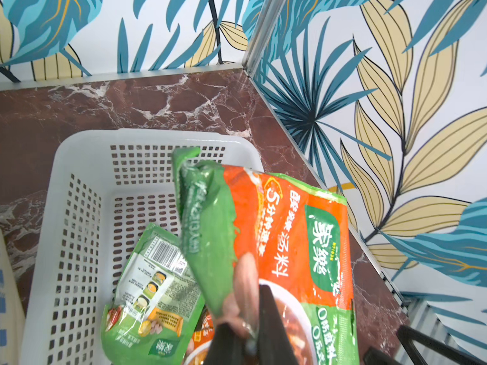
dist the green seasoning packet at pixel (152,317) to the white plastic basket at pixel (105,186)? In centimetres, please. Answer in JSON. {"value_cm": 18.2}
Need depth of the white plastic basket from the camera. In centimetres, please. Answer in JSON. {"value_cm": 31.8}
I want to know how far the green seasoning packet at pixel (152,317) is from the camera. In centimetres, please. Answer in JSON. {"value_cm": 28.1}
